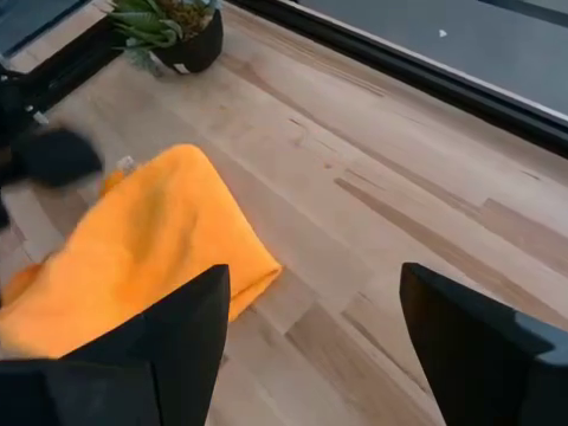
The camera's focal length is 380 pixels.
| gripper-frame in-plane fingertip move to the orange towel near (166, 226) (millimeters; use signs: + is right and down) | (-97, 53) |
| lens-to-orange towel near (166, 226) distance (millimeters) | 284 |
